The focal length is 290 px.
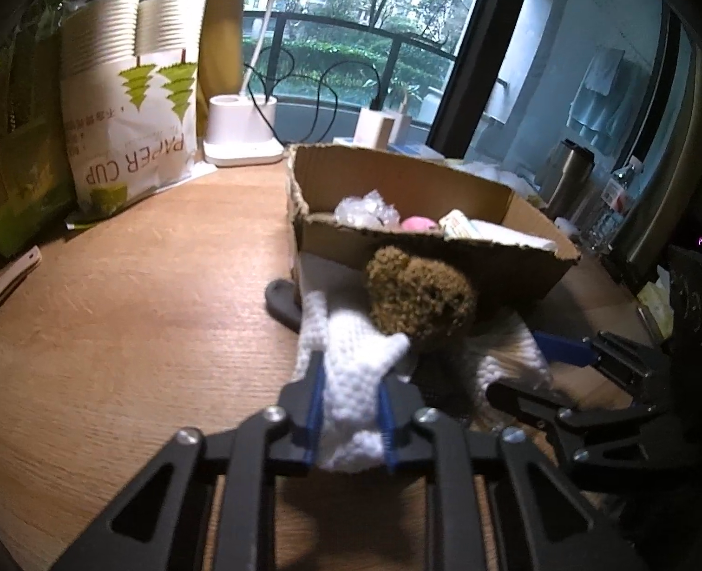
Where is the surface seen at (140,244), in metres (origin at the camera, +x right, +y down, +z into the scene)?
(-0.170, -0.034, 0.182)

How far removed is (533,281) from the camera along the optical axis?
213 millimetres

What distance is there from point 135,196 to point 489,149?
2.406 meters

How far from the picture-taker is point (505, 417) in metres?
0.137

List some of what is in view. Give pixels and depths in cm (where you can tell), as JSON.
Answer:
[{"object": "steel flask", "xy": [568, 176], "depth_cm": 40.1}, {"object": "crocheted doll", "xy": [350, 376], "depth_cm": 10.1}, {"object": "paper cup pack", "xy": [132, 106]}, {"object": "cardboard box", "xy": [505, 273], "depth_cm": 18.8}]

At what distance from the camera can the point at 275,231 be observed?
232mm

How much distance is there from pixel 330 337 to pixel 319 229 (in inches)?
2.03

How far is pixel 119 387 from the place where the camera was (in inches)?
4.34

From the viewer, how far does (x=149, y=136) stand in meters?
0.181

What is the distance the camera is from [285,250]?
0.219 meters

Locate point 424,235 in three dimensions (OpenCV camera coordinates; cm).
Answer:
(3.9, -2.7, 14.6)

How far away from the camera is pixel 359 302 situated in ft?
0.476

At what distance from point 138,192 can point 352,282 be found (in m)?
0.229

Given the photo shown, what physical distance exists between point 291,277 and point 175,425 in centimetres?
12.5

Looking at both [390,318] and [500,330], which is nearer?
[390,318]

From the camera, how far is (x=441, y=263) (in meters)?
0.149

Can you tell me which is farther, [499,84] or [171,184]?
[499,84]

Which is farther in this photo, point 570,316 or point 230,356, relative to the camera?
point 570,316
